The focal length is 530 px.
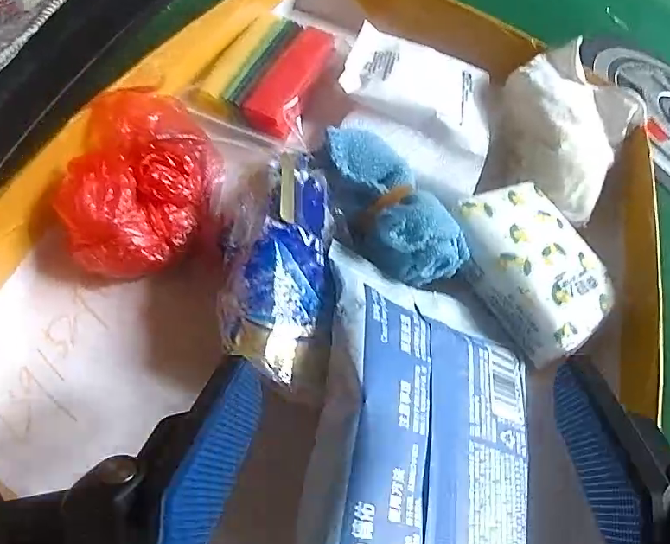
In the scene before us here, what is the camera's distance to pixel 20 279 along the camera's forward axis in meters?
0.165

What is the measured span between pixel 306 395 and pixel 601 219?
17.0cm

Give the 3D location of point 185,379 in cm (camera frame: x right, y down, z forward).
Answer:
(-4.8, 3.4, 16.4)

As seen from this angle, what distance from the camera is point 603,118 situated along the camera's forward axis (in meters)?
0.247

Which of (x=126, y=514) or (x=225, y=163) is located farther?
(x=225, y=163)

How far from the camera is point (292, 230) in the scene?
0.155 meters

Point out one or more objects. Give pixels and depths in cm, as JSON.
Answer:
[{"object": "red bag", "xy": [134, 182], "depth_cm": 16.4}, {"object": "box", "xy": [0, 253], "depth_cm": 15.3}]

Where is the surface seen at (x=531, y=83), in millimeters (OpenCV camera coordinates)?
(94, -91, 235)

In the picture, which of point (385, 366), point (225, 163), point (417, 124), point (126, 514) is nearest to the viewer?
point (126, 514)

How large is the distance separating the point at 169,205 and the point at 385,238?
0.072 meters

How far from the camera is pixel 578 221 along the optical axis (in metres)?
0.220

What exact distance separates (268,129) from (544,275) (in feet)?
0.411

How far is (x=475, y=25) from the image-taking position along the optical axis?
27.0cm

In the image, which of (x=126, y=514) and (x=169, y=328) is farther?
(x=169, y=328)

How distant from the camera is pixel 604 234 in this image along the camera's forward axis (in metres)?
0.225

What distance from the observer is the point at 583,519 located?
0.160 meters

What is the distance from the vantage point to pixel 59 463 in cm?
13.9

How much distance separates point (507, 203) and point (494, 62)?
12.0 centimetres
